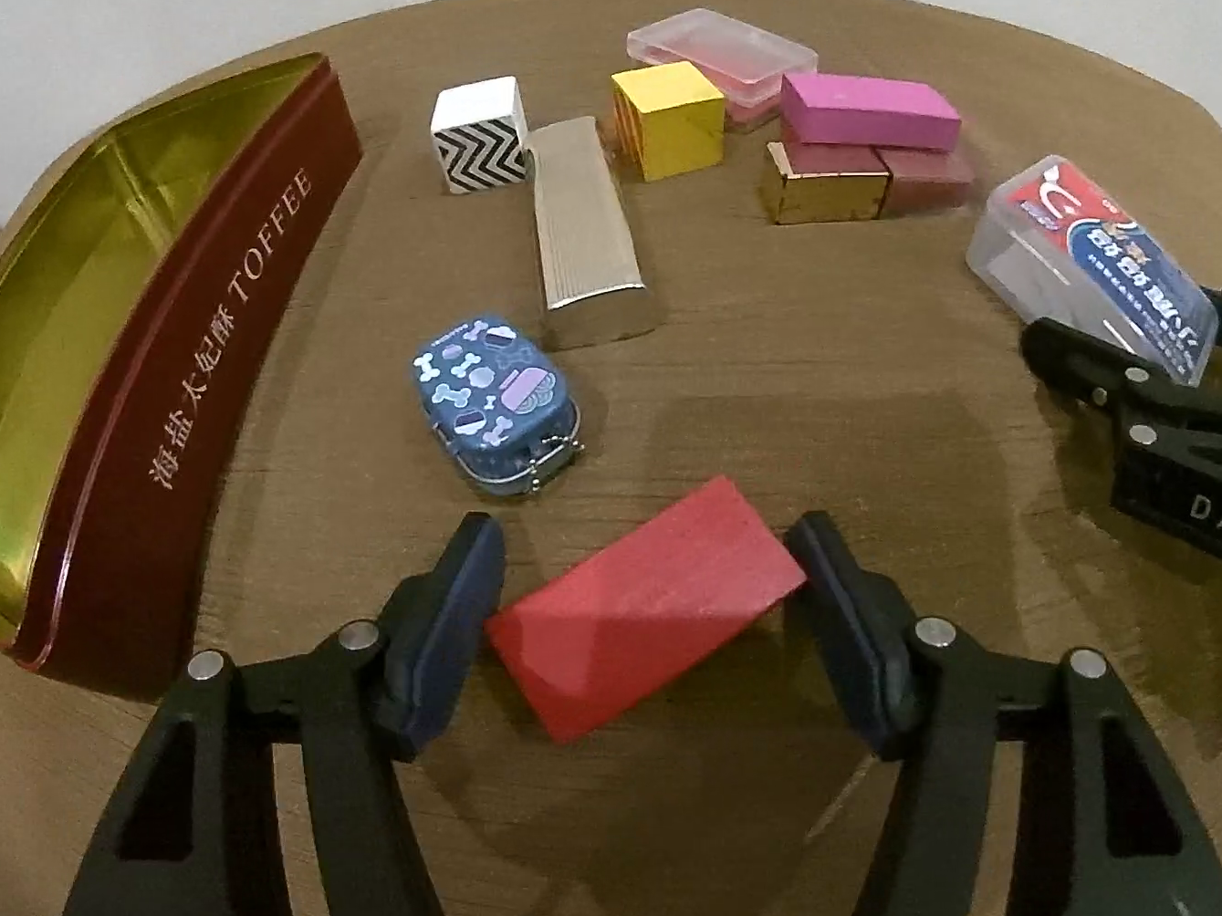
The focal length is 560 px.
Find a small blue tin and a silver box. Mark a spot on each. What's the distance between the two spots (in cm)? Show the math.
Small blue tin: at (496, 398), depth ≈ 11.8 cm
Silver box: at (583, 224), depth ≈ 15.1 cm
Difference in the image plane ≈ 4.9 cm
Depth difference = 15.1 - 11.8 = 3.3 cm
Straight-line distance = √(difference in the image plane² + depth difference²) = √(4.9² + 3.3²) = 5.9 cm
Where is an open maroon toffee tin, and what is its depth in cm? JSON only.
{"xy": [195, 398], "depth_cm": 11.8}
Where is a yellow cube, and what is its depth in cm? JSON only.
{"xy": [670, 119], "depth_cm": 17.1}
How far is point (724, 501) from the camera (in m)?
0.109
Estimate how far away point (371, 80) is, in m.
0.241
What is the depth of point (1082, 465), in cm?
12.8
